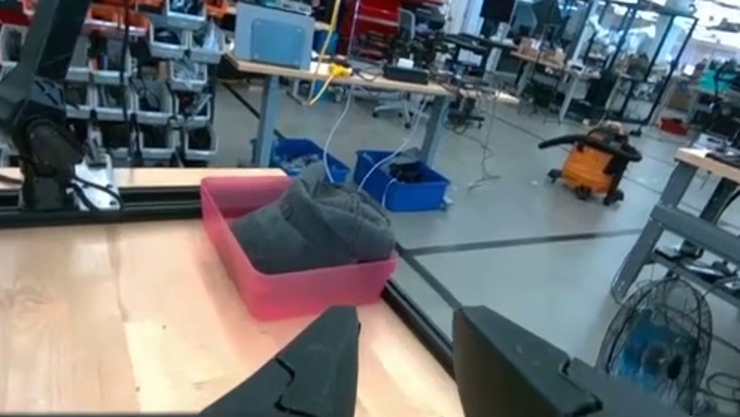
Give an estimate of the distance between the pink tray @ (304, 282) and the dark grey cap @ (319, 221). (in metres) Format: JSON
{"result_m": 0.08}

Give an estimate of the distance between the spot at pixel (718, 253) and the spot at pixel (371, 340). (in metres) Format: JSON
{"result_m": 2.36}

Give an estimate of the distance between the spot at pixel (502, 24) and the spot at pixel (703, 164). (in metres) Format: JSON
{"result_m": 3.46}

